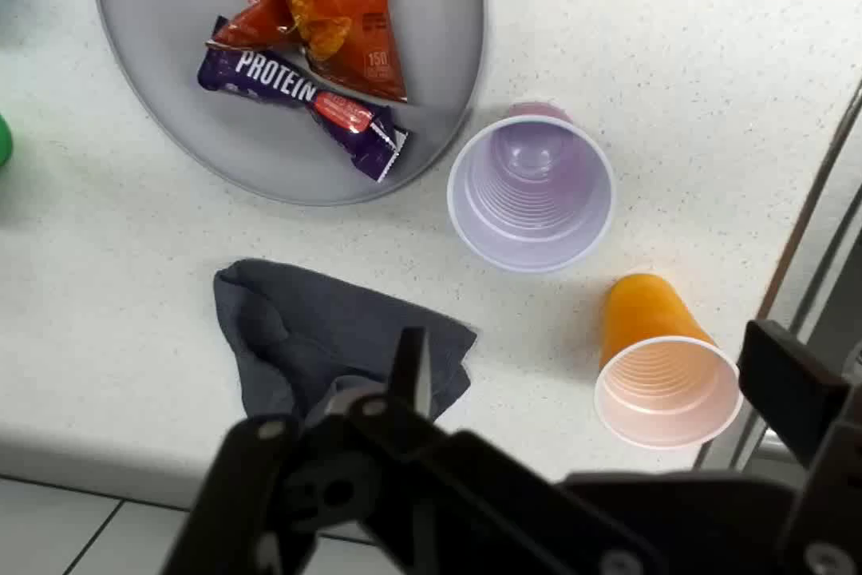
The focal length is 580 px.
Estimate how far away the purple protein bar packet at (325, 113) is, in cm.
38.0
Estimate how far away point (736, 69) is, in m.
0.39
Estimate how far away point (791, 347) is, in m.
0.14
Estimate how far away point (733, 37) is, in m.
0.38
